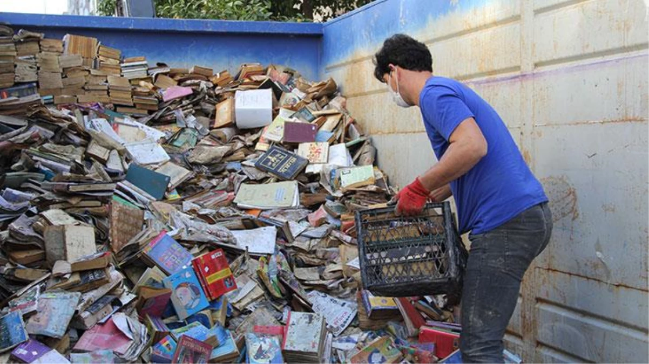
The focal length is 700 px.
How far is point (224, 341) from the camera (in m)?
4.105
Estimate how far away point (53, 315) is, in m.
3.916
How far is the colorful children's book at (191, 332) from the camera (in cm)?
416.0
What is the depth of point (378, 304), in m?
4.688
